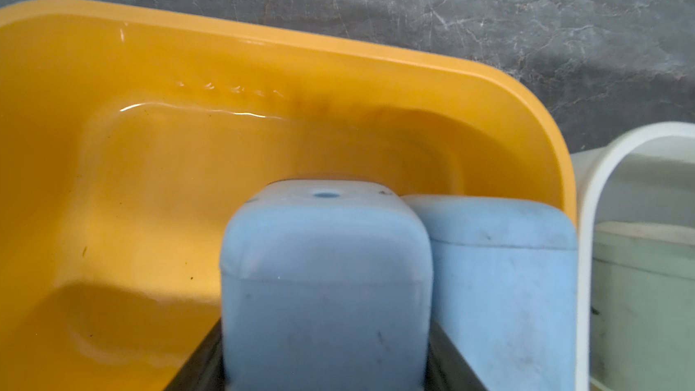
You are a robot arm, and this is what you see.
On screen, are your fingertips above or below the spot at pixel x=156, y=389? Above.
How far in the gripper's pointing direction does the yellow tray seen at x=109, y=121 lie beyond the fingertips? 8.2 centimeters.
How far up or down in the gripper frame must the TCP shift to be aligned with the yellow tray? 4.3 centimeters up.
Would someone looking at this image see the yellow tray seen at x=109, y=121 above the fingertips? Yes.
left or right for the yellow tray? Left.
